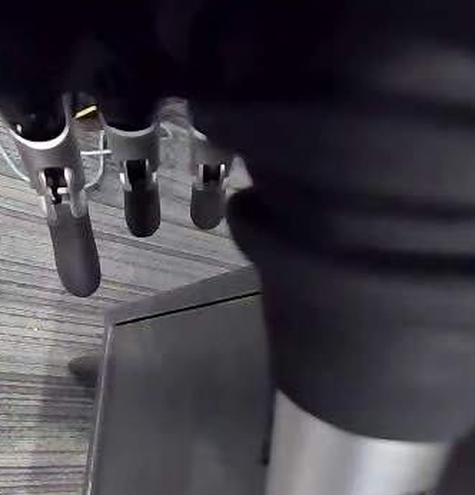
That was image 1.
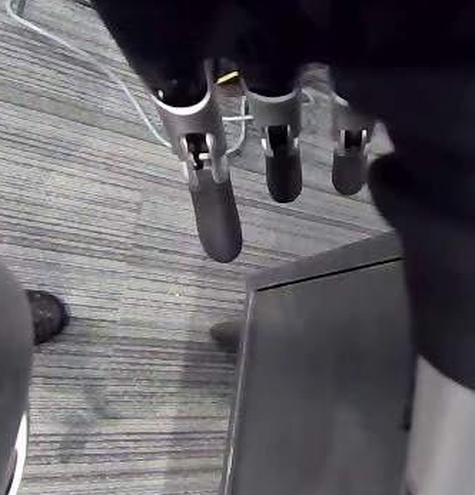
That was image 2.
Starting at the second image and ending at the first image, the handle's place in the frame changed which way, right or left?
left
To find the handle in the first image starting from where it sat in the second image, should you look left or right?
left
